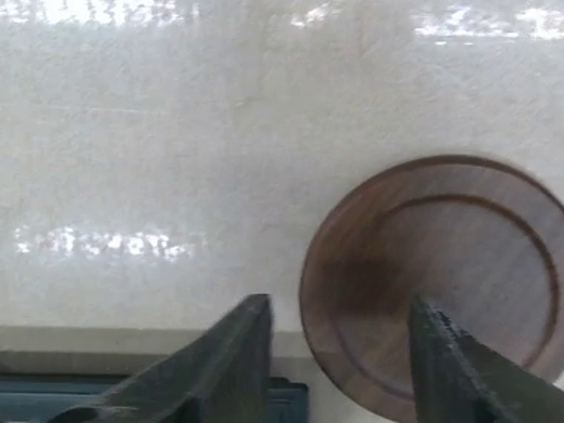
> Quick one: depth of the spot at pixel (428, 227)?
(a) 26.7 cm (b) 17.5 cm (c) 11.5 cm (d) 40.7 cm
b
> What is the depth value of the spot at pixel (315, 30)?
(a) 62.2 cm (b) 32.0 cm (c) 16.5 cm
c
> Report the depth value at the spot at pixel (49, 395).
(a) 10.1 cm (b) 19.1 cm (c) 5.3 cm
b
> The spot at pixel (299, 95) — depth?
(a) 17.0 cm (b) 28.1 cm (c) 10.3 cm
a
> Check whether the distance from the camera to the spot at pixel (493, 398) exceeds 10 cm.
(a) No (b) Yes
a
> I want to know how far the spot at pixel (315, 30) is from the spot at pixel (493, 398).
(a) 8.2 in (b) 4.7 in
b
